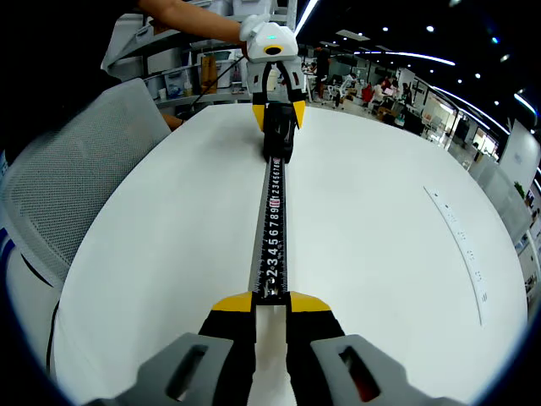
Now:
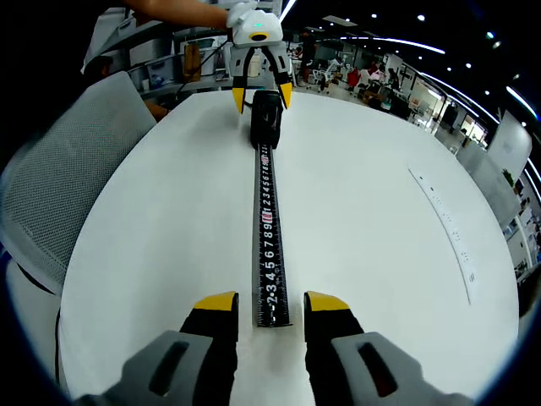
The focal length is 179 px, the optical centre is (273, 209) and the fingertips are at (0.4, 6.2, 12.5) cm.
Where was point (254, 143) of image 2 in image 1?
[266, 156]
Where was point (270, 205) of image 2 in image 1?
[277, 218]
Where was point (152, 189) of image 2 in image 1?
[163, 197]
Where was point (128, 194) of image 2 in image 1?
[138, 200]
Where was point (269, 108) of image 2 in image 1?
[281, 121]
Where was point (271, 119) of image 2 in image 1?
[284, 132]
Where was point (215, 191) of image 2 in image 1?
[225, 202]
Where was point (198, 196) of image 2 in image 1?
[207, 206]
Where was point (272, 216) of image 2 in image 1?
[279, 229]
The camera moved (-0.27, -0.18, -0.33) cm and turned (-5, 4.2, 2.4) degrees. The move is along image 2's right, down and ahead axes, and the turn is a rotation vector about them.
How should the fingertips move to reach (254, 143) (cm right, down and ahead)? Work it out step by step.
Match in image 1: (266, 156)
Lens distortion: small
Without the rotation = (266, 156) rotated by (5, -4.2, -2.4) degrees = (250, 139)
Disparity in x = 250 - 254 = -4 px, too small to triangulate
Depth by eye ≈ 26.9 cm
Right of the camera ≈ -3.2 cm
Down from the camera ≈ -10.4 cm
From the fingertips = (right, down, depth) - fingertips = (-3.2, -10.4, 26.9) - (0.4, 6.2, 12.5) = (-3.6, -16.6, 14.4) cm
Would the fingertips close on that exact spot? no
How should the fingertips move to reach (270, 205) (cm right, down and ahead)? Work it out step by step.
Match in image 1: (277, 218)
Lens distortion: small
Without the rotation = (277, 218) rotated by (5, -4.2, -2.4) degrees = (264, 202)
Disparity in x = 264 - 270 = -6 px, too small to triangulate
Depth by eye ≈ 18.5 cm
Right of the camera = (x - centre x) * depth / focal length = (270 - 273) * 18.5 / 179 = -0.3 cm
Down from the camera = (y - centre y) * depth / focal length = (205 - 209) * 18.5 / 179 = -0.4 cm
From the fingertips = (right, down, depth) - fingertips = (-0.3, -0.4, 18.5) - (0.4, 6.2, 12.5) = (-0.7, -6.6, 6.0) cm
Would the fingertips close on that exact spot? no
